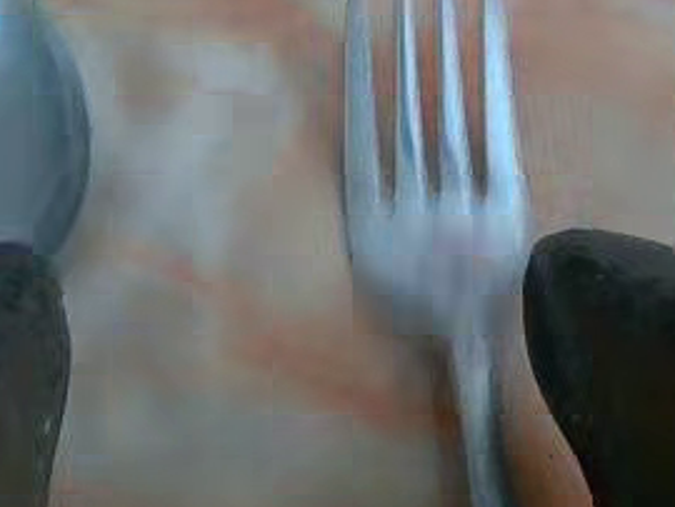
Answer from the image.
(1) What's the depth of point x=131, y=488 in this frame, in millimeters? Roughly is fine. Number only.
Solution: 109
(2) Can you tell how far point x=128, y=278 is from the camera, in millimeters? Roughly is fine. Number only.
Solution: 126
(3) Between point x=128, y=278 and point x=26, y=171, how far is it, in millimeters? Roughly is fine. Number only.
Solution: 19
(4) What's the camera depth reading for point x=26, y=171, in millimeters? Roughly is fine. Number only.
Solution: 126
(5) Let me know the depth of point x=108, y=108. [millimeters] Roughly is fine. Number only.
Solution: 146
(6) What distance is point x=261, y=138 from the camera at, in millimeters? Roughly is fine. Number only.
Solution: 142
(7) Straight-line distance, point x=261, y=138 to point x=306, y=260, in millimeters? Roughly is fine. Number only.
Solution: 23
